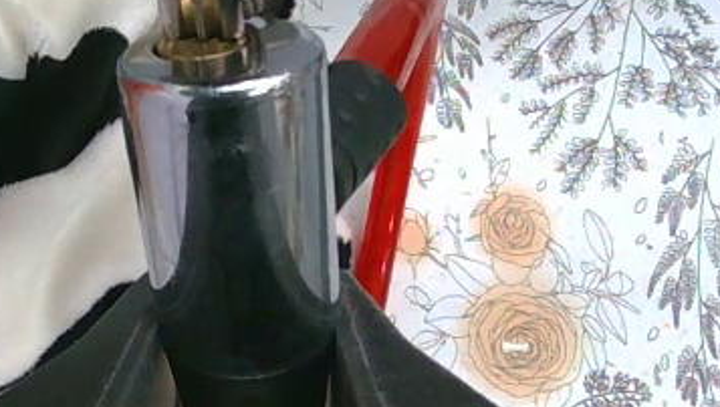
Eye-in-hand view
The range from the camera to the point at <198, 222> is 9.9 centimetres.
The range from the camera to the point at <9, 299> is 24.7 centimetres.
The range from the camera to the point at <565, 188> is 33.7 centimetres.
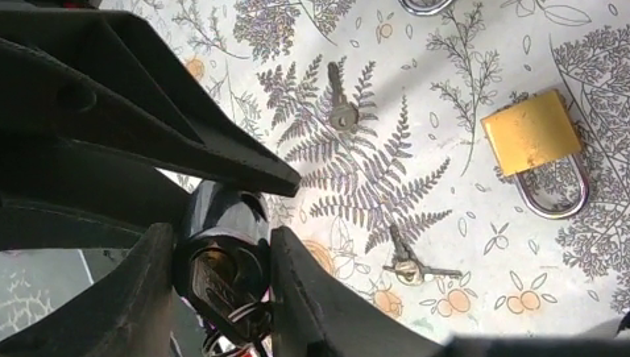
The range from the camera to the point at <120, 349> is 6.8 centimetres.
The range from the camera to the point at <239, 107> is 40.6 centimetres.
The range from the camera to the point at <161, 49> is 18.2 centimetres.
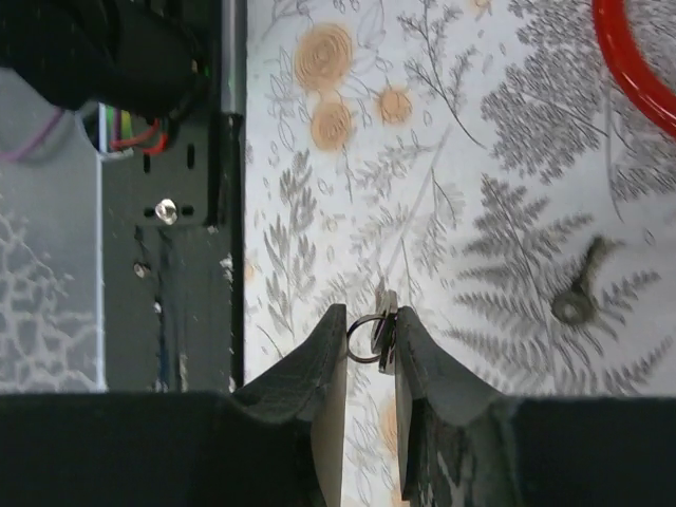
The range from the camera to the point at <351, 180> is 25.8 centimetres.
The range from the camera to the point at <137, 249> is 33.3 centimetres.
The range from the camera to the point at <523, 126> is 21.4 centimetres.
